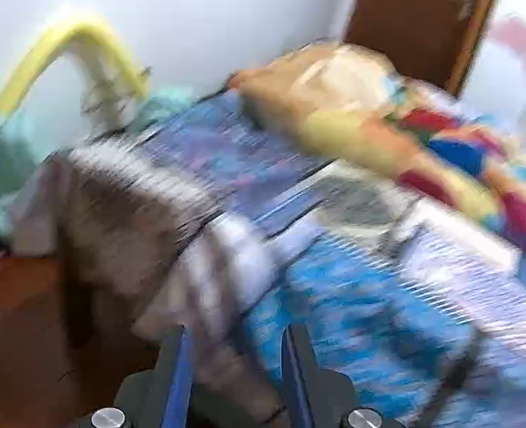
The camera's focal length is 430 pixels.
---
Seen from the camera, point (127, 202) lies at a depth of 561 mm.
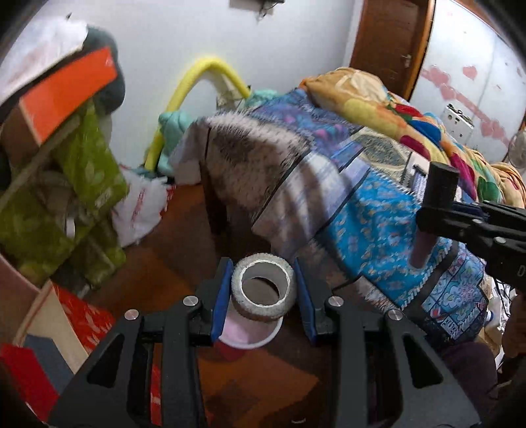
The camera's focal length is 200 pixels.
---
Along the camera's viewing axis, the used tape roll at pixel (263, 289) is 119 mm out.
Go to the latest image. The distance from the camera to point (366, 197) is 340 mm.
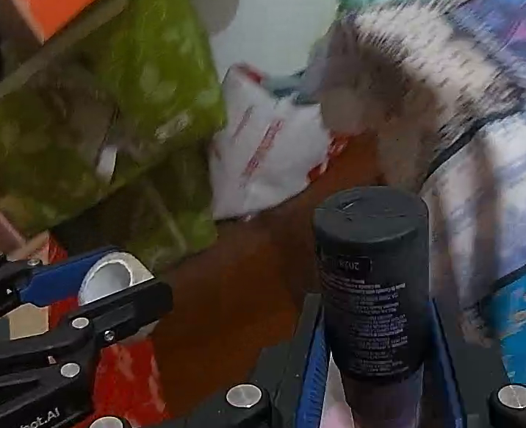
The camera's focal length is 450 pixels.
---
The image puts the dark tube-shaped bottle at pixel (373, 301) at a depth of 95 mm.
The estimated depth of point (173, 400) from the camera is 814 mm.
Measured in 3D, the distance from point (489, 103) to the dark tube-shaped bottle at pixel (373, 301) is 284 mm.
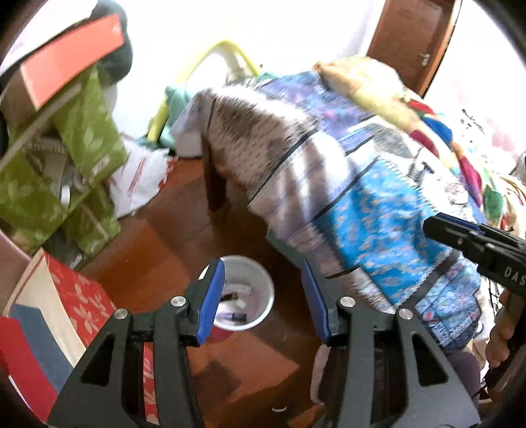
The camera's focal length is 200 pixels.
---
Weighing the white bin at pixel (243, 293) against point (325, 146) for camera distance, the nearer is point (325, 146).
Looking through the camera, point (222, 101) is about 364 mm away.
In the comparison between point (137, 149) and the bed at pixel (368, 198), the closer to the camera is the bed at pixel (368, 198).
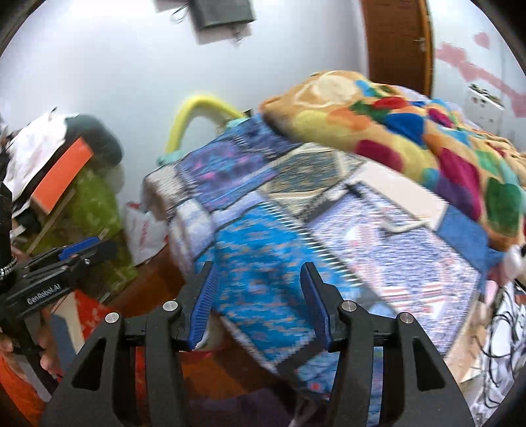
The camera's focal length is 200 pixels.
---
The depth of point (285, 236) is 339 mm.
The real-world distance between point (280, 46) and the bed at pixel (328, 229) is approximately 1616 mm.
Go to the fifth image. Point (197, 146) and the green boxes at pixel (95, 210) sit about 804 mm from each other.
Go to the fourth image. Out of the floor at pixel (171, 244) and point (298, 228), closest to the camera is point (298, 228).
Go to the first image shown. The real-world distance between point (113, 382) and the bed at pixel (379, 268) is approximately 608 mm.
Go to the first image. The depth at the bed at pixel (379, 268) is 583 mm.
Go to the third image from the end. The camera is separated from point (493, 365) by 80 mm.
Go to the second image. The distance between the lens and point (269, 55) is 1165 mm.
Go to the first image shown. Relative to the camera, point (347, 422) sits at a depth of 78 mm.
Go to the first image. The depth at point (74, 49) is 1170 mm.
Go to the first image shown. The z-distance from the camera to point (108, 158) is 602 mm.
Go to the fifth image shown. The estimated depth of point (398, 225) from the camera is 296 mm.
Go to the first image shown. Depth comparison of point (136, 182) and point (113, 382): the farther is point (113, 382).
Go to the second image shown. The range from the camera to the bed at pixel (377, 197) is 341 mm.
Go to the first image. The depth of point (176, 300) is 529 mm.
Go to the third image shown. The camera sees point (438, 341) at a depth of 93 mm.
